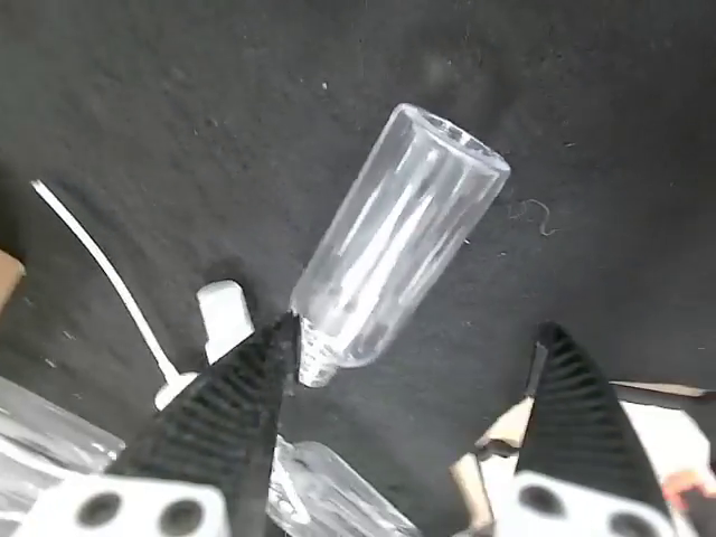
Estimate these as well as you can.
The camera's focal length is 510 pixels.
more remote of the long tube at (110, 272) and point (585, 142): the long tube at (110, 272)
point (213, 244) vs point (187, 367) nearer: point (213, 244)
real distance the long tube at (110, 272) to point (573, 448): 18 cm
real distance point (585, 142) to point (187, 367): 19 cm
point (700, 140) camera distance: 17 cm
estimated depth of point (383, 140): 18 cm
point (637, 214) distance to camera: 19 cm
